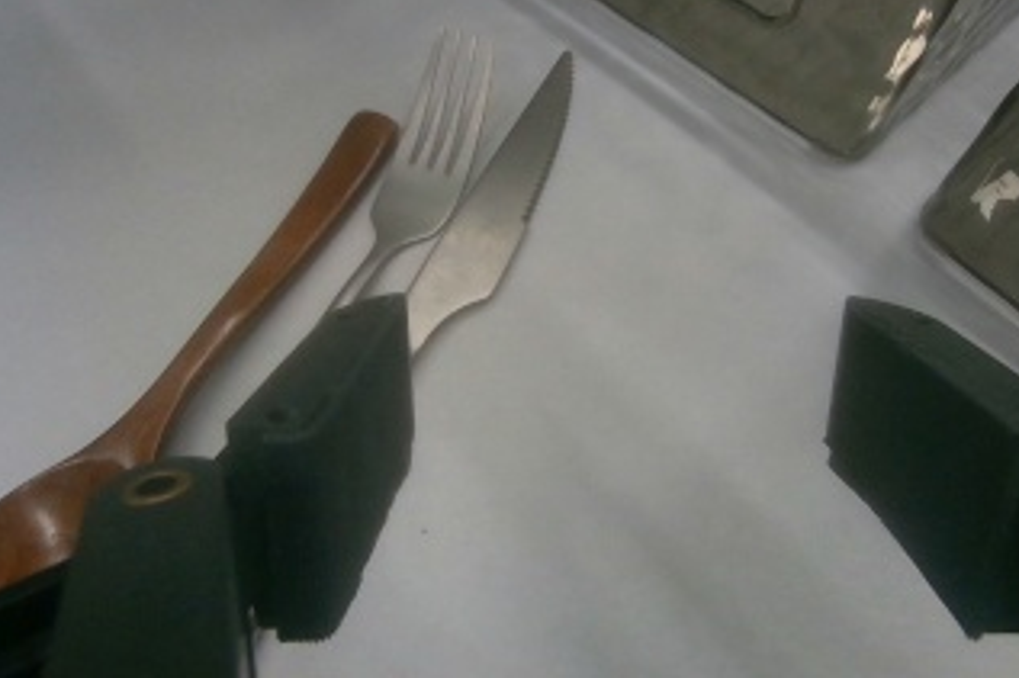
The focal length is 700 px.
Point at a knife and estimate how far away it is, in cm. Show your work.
Position in the image: (499, 213)
Edges: (474, 193), (526, 225)
Apparent span = sqrt((526 - 474)^2 + (225 - 193)^2) = 61 px
Physical span: about 1.8 cm
Depth = focal length * physical span / apparent span = 700 * 1.8 / 61 = 20.7 cm
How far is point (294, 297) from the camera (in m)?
0.186
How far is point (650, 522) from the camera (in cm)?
16.0
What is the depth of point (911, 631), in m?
0.149
